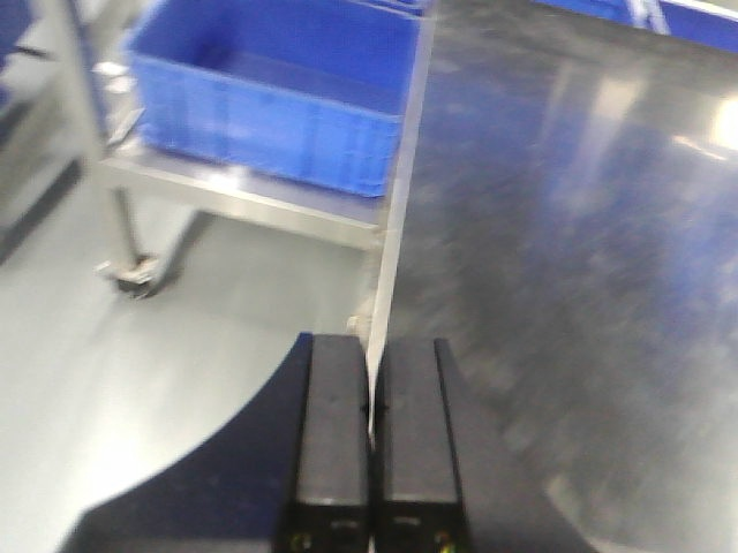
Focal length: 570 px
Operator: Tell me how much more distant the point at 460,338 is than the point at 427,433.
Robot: 19.1 cm.
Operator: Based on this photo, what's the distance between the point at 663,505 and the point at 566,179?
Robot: 19.6 cm.
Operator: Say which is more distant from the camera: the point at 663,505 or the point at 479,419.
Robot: The point at 663,505.
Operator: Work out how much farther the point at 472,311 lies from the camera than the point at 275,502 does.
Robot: 22.4 cm.
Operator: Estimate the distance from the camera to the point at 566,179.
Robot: 36.4 cm.
